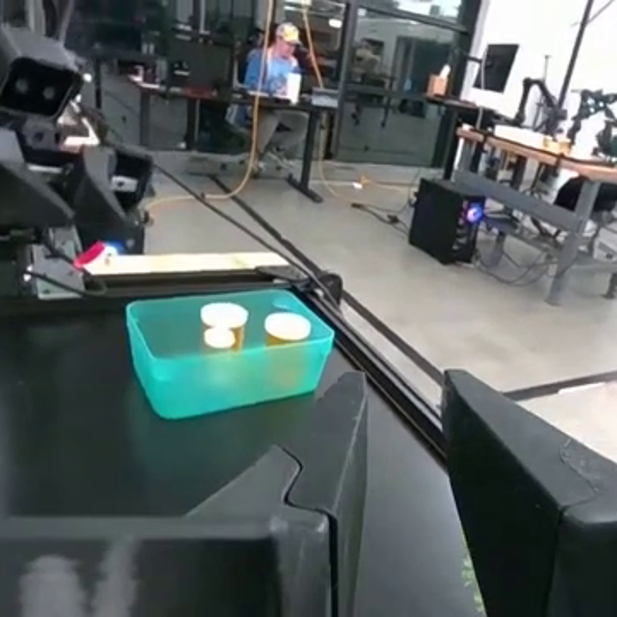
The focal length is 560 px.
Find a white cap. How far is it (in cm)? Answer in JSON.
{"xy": [221, 314], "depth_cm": 56.3}
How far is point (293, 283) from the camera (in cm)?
78.8
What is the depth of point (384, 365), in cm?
63.1
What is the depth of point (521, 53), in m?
3.732
